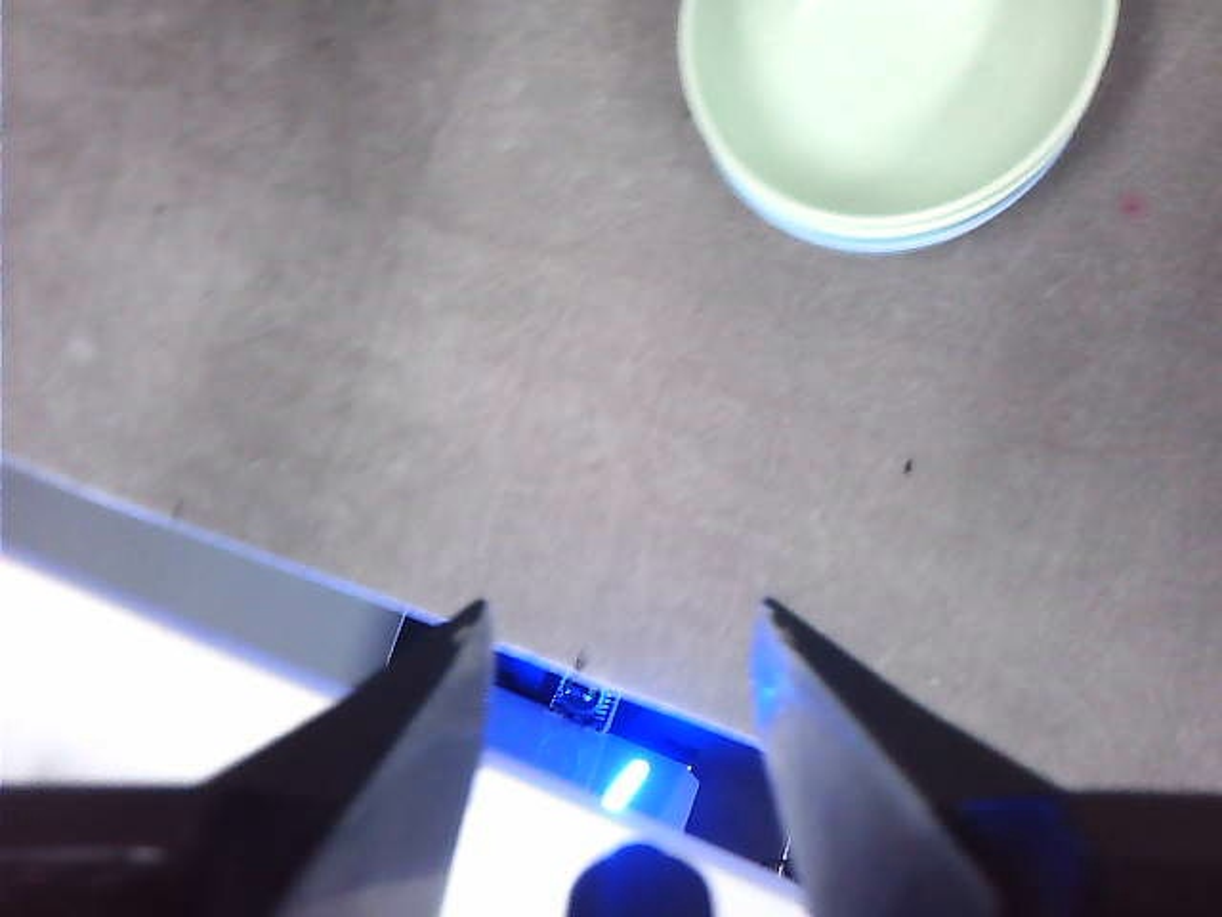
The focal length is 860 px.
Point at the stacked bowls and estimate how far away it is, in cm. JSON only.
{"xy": [896, 113], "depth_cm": 35.5}
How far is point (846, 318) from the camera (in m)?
0.361
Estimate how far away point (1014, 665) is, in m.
0.334
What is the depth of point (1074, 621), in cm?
33.1
